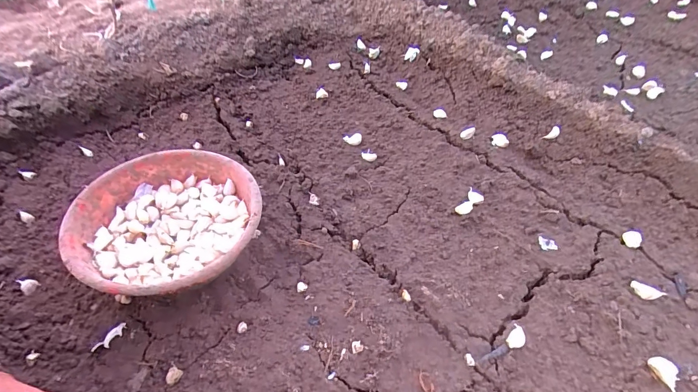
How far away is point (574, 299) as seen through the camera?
0.548 m

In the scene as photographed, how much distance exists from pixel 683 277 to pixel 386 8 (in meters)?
0.964

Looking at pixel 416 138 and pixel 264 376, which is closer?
pixel 264 376

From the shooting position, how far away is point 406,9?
3.510ft

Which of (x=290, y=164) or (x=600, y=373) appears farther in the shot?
(x=290, y=164)

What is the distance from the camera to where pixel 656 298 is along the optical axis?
1.768 ft

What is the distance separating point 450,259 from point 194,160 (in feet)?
1.655

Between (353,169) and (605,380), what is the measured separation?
52.8 centimetres

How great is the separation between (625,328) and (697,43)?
118.7cm

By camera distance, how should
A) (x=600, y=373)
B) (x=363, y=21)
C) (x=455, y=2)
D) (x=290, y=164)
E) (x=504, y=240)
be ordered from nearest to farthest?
(x=600, y=373) < (x=504, y=240) < (x=290, y=164) < (x=363, y=21) < (x=455, y=2)

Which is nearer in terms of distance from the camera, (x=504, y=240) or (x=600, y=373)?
(x=600, y=373)

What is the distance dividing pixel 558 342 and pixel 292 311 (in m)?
0.394

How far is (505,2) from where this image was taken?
125.6 cm

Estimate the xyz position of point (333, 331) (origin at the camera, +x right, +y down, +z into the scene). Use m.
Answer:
(-0.024, 0.202, 0.532)

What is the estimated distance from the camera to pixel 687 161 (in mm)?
690

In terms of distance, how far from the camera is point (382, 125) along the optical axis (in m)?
0.845

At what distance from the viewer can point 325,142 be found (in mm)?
810

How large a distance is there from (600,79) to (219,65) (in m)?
1.058

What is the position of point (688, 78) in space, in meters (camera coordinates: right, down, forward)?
(0.988, -0.341, 1.037)

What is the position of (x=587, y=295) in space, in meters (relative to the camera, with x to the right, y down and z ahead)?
(0.369, 0.153, 0.551)

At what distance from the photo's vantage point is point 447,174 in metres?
0.738

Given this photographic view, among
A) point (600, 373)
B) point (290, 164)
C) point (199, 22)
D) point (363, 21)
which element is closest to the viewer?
point (600, 373)

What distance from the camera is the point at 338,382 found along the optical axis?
19.13 inches
